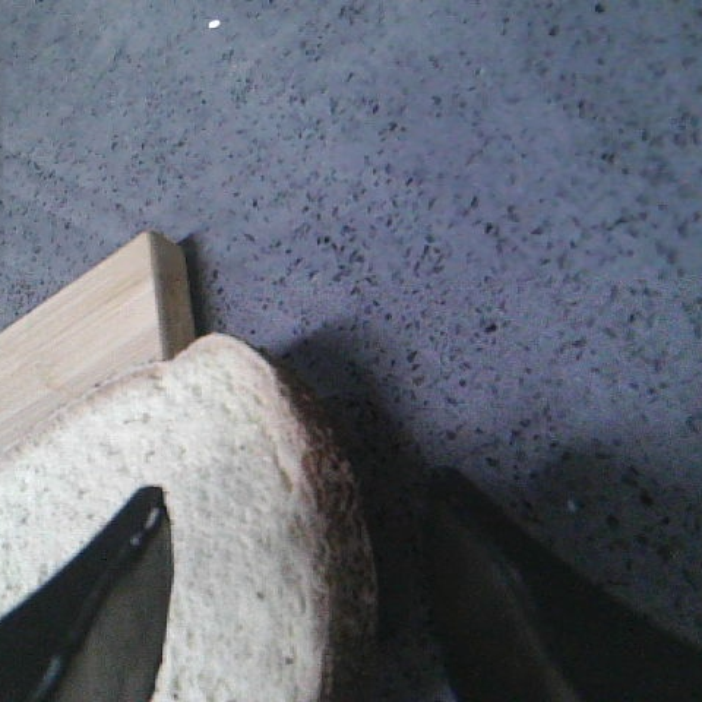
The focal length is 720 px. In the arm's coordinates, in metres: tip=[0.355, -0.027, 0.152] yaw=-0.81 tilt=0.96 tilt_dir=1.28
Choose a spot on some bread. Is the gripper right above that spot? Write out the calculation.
Bread: pixel (250, 496)
Going straight down, the gripper lands at: (448, 563)
Error right in the image: about -0.028 m
Error up in the image: about 0.013 m
Image right, in the arm's axes = (cos(yaw), sin(yaw)) = (cos(-0.81), sin(-0.81)) = (0.689, -0.724)
Image up, in the arm's axes = (-sin(yaw), cos(yaw)) = (0.724, 0.689)
Move = error right * image right + error up * image up = -0.028 * (0.689, -0.724) + 0.013 * (0.724, 0.689) = (-0.010, 0.029) m
New position = tip + move = (0.355, -0.027) + (-0.010, 0.029) = (0.345, 0.002) m
Distance to move = sqrt((-0.010)^2 + 0.029^2) = 0.031 m
Lined up (within 0.02 m)? 0.031 >= 0.02, so no
